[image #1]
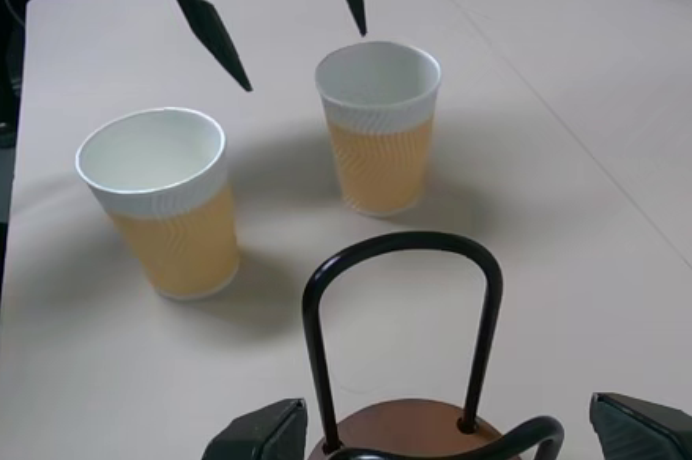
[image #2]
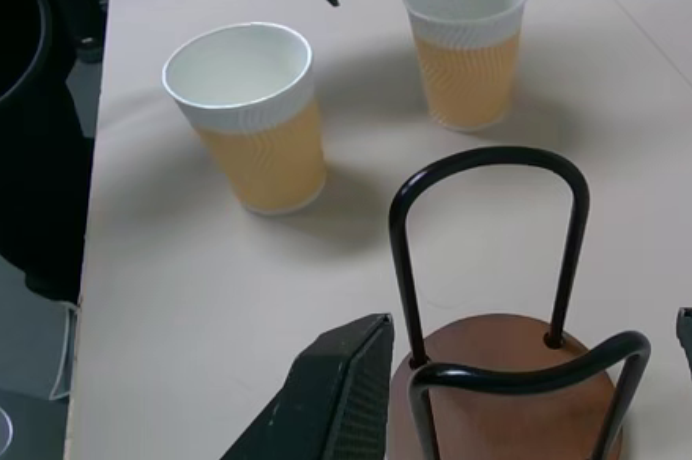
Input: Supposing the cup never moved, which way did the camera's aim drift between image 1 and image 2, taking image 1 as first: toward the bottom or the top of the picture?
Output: The bottom.
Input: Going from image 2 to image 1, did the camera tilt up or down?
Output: Up.
